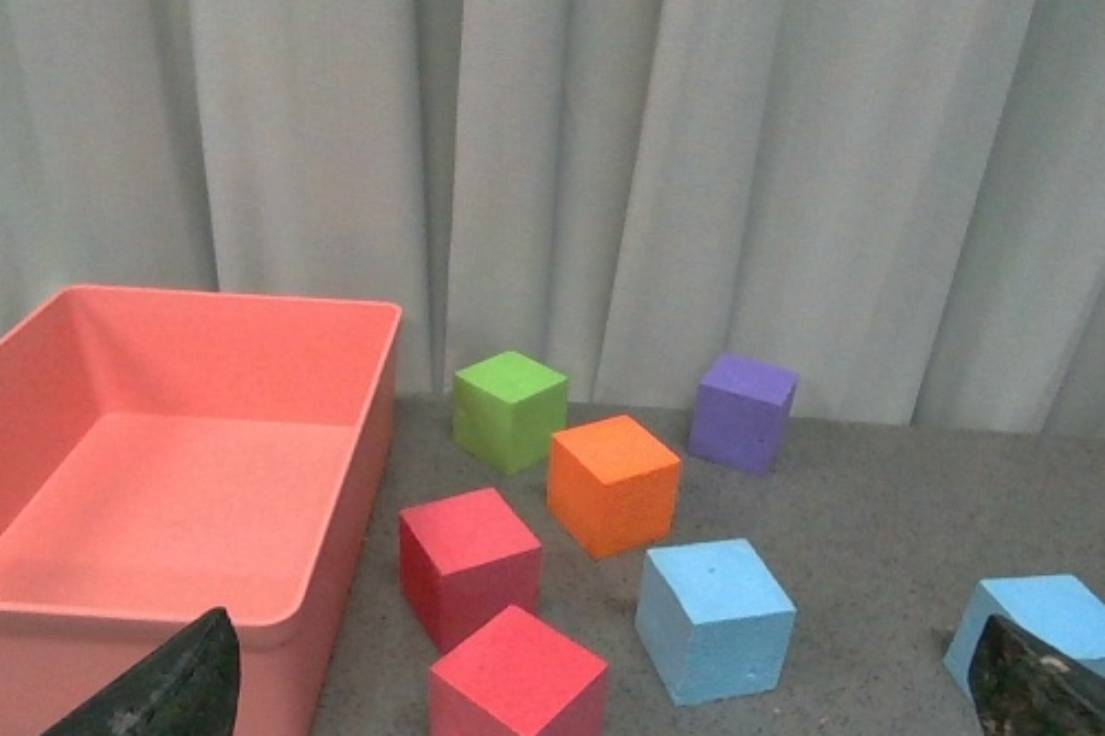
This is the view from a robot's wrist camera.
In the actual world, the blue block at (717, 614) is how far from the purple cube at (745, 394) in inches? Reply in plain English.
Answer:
I'd say 9.5 inches.
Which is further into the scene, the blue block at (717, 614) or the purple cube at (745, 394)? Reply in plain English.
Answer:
My answer is the purple cube.
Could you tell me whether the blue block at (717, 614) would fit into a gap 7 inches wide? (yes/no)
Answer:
yes
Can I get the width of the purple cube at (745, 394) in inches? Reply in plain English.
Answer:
It measures about 2.5 inches.
